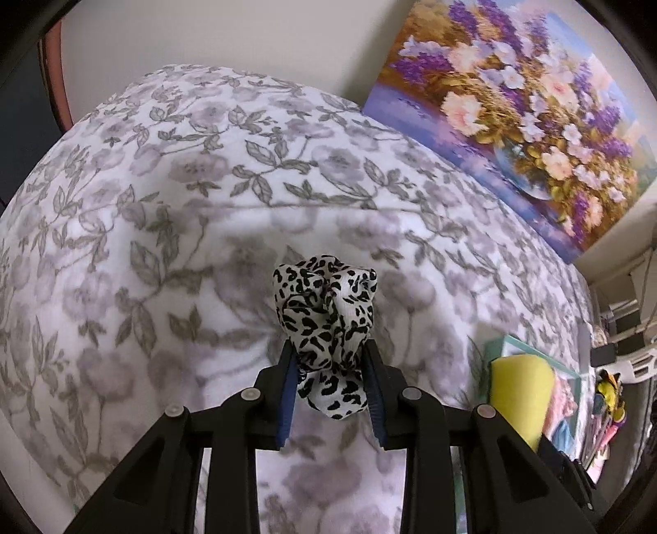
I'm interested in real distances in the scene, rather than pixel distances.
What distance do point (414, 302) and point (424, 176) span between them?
203 millimetres

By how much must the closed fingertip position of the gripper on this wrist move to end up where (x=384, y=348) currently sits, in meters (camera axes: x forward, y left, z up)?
(0.083, -0.050, -0.023)

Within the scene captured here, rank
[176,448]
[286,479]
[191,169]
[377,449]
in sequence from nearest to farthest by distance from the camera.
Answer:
[176,448] < [286,479] < [377,449] < [191,169]

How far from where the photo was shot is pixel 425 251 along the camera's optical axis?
26.7 cm

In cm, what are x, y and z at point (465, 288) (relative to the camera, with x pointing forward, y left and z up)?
(26.5, -16.3, -0.7)

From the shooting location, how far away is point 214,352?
0.175 m

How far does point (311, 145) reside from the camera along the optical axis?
0.949 feet

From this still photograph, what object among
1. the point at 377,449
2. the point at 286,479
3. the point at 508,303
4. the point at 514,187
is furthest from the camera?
the point at 514,187

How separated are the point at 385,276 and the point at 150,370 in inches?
8.98

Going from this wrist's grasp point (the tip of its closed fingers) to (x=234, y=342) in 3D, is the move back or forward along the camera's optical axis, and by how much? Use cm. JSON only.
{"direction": "forward", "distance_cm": 5.2}

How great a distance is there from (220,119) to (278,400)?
35.5 centimetres

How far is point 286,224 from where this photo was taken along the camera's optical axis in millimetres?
226

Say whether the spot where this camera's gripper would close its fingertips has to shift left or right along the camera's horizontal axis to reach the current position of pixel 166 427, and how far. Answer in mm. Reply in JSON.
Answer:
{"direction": "left", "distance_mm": 49}

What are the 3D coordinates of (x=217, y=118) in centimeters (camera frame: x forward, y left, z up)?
(27.2, 15.2, 22.7)

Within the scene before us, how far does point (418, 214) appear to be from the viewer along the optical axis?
26.7cm

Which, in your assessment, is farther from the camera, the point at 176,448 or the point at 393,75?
the point at 393,75

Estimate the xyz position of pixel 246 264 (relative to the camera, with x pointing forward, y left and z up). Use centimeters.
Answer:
(20.9, 6.9, 1.5)

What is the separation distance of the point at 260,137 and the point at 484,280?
13.37 inches

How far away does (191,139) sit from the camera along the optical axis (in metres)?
0.249

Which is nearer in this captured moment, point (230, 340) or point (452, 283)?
point (230, 340)

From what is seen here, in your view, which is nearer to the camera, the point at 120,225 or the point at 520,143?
the point at 120,225

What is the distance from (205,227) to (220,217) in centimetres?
1.7

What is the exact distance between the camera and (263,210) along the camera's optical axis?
21.9 centimetres

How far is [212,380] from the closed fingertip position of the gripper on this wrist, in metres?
0.103

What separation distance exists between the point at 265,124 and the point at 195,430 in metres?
0.348

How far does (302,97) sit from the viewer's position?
336mm

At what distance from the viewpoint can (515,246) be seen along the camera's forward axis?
0.333 meters
